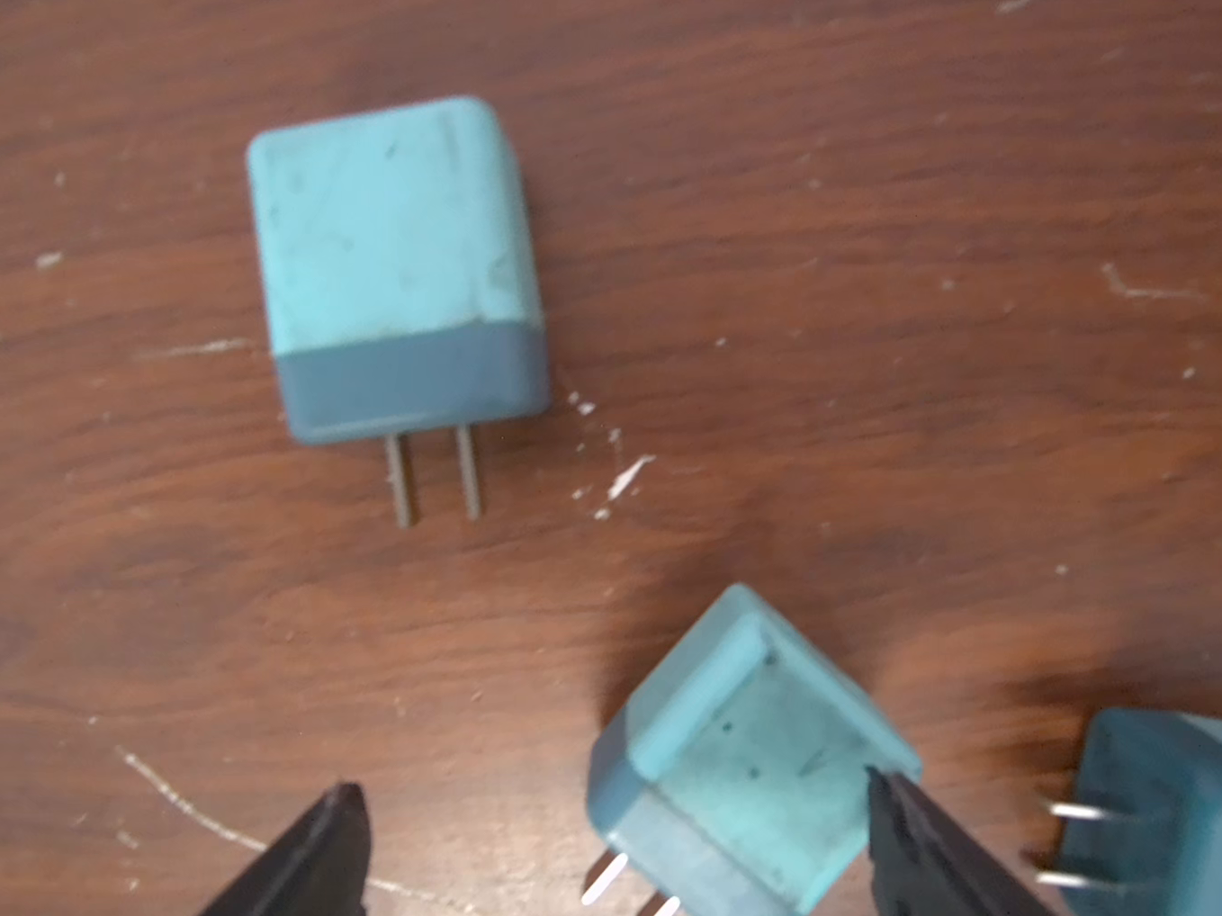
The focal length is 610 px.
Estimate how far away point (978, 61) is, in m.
0.109
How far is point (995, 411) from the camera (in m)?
0.116
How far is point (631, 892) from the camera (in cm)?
13.1
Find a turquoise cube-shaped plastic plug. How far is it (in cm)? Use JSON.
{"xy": [744, 772], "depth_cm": 10.1}
